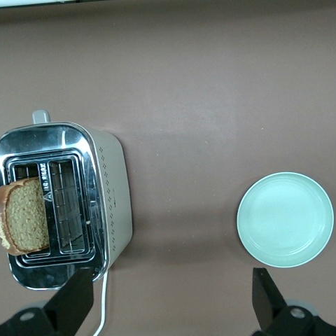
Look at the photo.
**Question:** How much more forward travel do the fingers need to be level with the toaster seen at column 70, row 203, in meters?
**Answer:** 0.270

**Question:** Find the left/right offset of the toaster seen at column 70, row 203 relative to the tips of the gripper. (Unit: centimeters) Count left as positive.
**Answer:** 18.4

